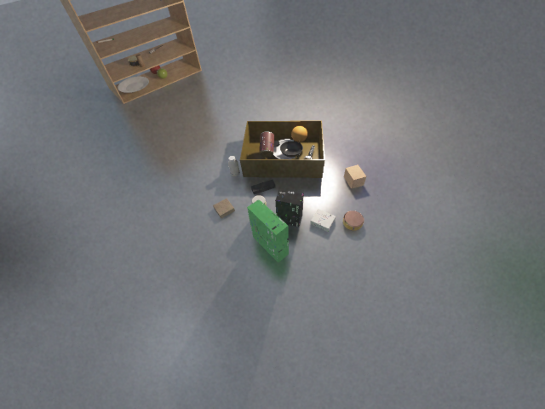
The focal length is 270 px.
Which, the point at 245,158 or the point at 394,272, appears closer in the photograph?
the point at 394,272

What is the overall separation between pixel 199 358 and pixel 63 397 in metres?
0.430

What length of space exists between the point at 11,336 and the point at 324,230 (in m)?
1.232

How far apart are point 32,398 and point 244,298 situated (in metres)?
0.721

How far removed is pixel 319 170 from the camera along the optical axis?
52.31 inches

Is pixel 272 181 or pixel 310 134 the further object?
pixel 310 134

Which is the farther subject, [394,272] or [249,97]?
[249,97]

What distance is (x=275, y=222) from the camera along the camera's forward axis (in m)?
0.963

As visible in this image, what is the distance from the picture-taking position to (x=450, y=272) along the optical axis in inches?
41.12

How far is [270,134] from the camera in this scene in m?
1.394

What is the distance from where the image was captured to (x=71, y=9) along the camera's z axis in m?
1.454

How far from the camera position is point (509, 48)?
2048 millimetres

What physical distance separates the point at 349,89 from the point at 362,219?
1.067 metres

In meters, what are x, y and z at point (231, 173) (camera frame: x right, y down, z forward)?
(-0.210, -0.158, 1.396)

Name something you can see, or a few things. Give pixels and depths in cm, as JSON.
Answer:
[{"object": "box", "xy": [354, 176], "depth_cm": 127.7}, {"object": "can", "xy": [353, 220], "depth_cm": 116.6}]

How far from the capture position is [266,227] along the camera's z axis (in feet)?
3.158

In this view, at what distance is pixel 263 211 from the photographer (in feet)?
3.264

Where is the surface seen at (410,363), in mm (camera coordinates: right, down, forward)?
(439, 504, 872)
